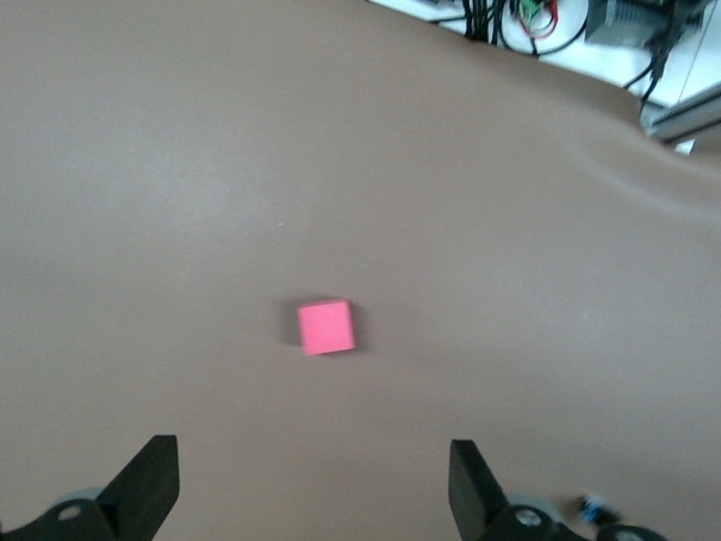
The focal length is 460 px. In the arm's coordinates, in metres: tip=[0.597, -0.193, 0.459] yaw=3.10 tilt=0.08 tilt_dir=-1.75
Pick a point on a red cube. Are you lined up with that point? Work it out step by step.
Red cube: pixel (324, 327)
Spot straight below the gripper: (332, 339)
Gap right in the image ~ -0.010 m
Gap up in the image ~ 0.015 m
Image right, in the arm's axes = (cos(yaw), sin(yaw)) = (cos(3.10), sin(3.10)) = (-0.999, 0.042)
Image up, in the arm's axes = (-sin(yaw), cos(yaw)) = (-0.042, -0.999)
Move = gap right * image right + gap up * image up = -0.010 * (-0.999, 0.042) + 0.015 * (-0.042, -0.999) = (0.009, -0.015) m
Target = tip + move = (0.597, -0.193) + (0.009, -0.015) = (0.606, -0.208) m
Distance to move = sqrt(0.009**2 + (-0.015)**2) = 0.017 m
Lined up (within 0.02 m)? 0.017 < 0.02, so yes
